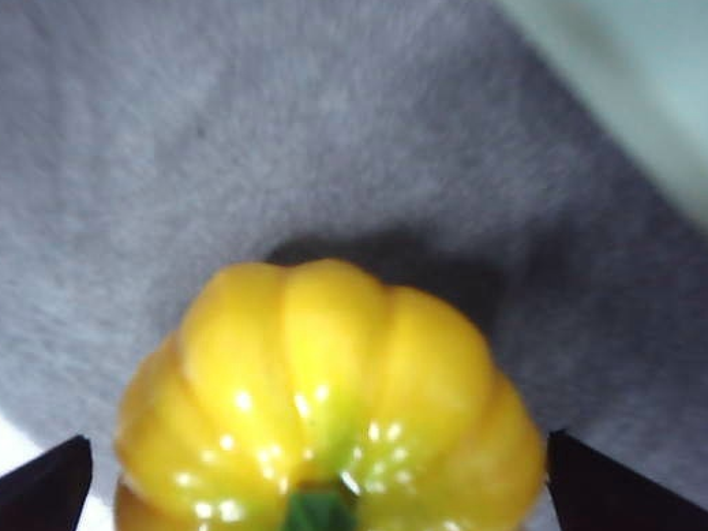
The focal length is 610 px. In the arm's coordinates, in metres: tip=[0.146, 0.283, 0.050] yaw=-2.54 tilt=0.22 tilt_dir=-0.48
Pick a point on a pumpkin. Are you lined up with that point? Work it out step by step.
Pumpkin: at (328, 438)
Going straight down, the gripper lands at: (322, 454)
Offset right in the image ~ 0.003 m
Offset up in the image ~ 0.015 m
Image right, in the arm's axes = (cos(yaw), sin(yaw)) = (cos(-2.54), sin(-2.54)) = (-0.824, -0.566)
Image up, in the arm's axes = (-sin(yaw), cos(yaw)) = (0.566, -0.824)
Move = offset right * image right + offset up * image up = 0.003 * (-0.824, -0.566) + 0.015 * (0.566, -0.824) = (0.006, -0.014) m
New position = tip + move = (0.146, 0.283) + (0.006, -0.014) = (0.152, 0.269) m
Length of the move = sqrt(0.006**2 + (-0.014)**2) = 0.015 m
Lined up (within 0.02 m)? 0.015 < 0.02, so yes
